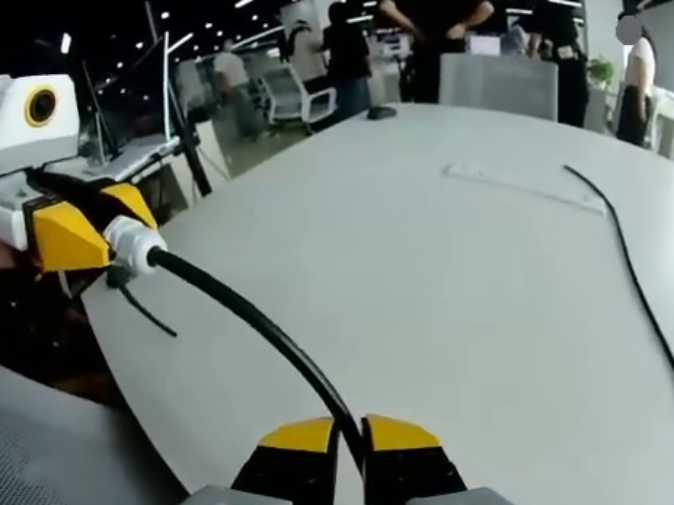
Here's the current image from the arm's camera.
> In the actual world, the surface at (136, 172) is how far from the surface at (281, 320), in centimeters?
45.3 cm.
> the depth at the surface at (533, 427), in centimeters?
16.7 cm.
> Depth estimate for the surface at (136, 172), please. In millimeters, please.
500 mm.
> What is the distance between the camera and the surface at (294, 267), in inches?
14.8 in.
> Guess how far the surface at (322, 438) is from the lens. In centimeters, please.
8.2 cm.
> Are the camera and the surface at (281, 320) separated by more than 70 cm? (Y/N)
N.
